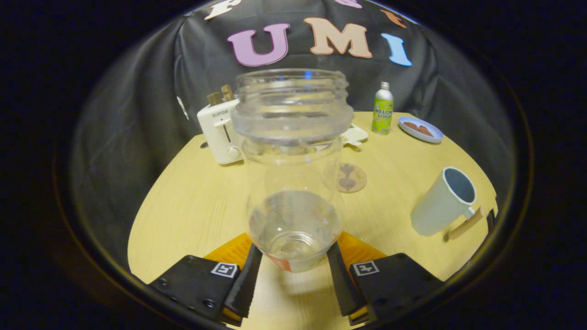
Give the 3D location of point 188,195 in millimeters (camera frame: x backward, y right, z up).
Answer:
(-277, -253, -64)

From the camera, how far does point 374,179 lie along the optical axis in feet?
0.932

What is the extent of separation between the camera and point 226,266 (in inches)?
2.55

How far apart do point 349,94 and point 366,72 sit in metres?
0.189

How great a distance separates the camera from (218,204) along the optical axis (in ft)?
0.842

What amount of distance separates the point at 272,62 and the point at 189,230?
77.1cm

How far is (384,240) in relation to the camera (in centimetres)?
17.1

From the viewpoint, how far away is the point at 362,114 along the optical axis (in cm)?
60.9

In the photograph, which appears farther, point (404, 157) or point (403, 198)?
point (404, 157)

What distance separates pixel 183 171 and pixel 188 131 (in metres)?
0.394

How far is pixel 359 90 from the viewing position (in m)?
0.635

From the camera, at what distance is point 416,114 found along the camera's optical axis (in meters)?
0.712

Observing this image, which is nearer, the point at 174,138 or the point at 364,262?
the point at 364,262

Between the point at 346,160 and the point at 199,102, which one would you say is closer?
the point at 346,160

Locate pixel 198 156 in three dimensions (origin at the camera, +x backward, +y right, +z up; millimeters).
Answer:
(-413, -322, 55)

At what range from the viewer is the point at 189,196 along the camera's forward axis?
0.897ft

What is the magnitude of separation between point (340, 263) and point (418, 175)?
1.074ft

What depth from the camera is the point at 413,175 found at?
0.273 meters

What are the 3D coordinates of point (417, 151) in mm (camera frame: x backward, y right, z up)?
(-349, 365, 66)

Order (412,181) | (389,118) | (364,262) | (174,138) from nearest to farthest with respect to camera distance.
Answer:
(364,262) → (412,181) → (389,118) → (174,138)

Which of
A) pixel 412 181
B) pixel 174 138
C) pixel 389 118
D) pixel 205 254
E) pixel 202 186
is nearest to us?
pixel 205 254

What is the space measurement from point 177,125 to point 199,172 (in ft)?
1.406

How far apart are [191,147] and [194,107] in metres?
0.306
